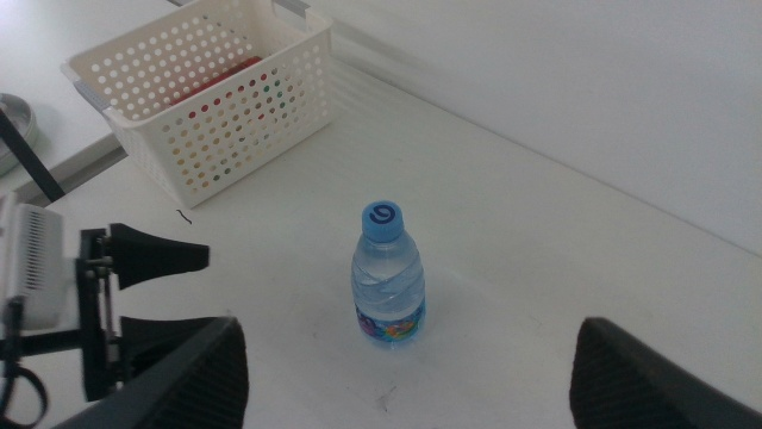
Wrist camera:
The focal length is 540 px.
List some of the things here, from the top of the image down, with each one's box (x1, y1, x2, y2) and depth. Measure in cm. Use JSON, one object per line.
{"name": "white plastic basket", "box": [62, 0, 331, 207], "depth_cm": 54.4}
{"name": "clear plastic water bottle", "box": [351, 201, 426, 347], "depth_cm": 42.3}

